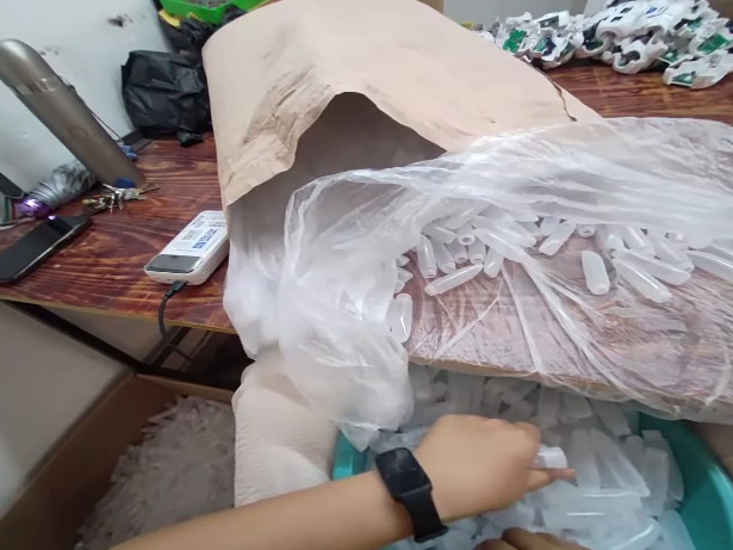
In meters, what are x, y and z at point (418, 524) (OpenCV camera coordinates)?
(0.032, 0.201, 0.213)

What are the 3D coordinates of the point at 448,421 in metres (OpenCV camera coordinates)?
(0.066, 0.157, 0.292)

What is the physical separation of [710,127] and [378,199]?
0.943 feet

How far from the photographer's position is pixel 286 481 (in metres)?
0.300

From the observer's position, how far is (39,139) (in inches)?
25.73

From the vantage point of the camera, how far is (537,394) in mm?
362

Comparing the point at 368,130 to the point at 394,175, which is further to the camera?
the point at 368,130

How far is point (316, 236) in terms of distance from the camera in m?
0.328

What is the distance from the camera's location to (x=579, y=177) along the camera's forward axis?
1.037ft

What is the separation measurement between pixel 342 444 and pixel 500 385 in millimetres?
169

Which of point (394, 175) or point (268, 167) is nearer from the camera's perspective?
point (394, 175)

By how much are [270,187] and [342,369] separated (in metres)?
0.274

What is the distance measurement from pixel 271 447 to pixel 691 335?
0.369 m

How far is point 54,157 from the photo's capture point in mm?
669

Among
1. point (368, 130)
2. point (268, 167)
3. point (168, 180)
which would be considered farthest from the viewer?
point (168, 180)

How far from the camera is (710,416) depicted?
10.23 inches

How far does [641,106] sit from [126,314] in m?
0.856

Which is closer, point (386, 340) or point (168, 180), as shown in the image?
point (386, 340)

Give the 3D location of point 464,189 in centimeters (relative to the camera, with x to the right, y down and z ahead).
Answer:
(7.6, -8.6, 29.9)

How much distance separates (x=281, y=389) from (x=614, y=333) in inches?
11.46

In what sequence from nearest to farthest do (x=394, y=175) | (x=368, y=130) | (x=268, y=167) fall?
(x=394, y=175), (x=268, y=167), (x=368, y=130)

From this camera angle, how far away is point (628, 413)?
0.329 metres

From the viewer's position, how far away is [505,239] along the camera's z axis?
1.296 feet
